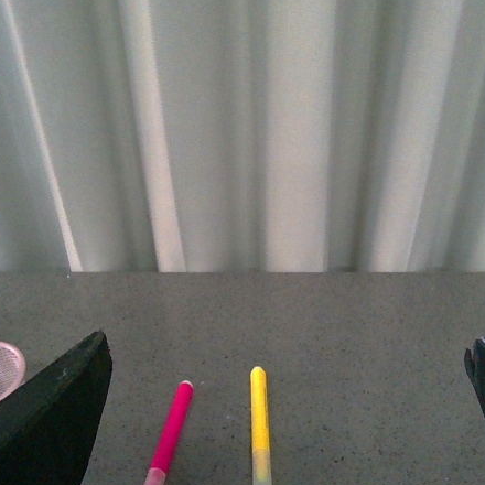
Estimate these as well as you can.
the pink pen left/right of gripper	left
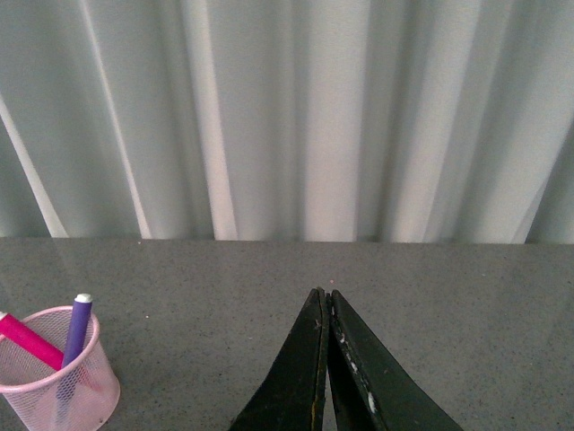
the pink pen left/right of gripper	left
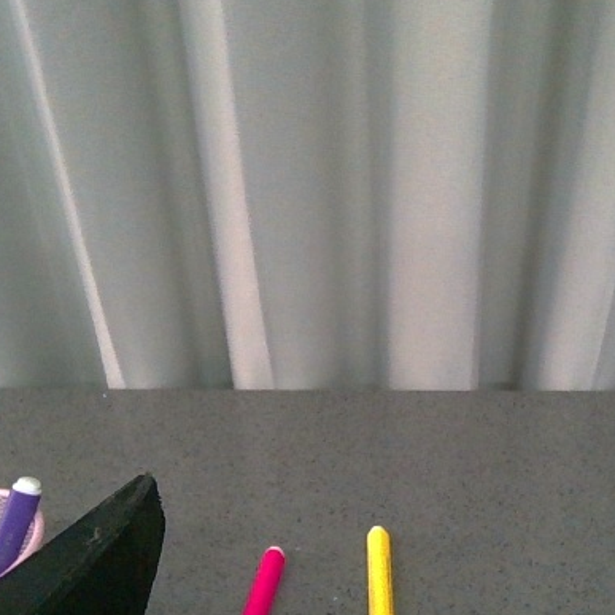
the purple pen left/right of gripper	left
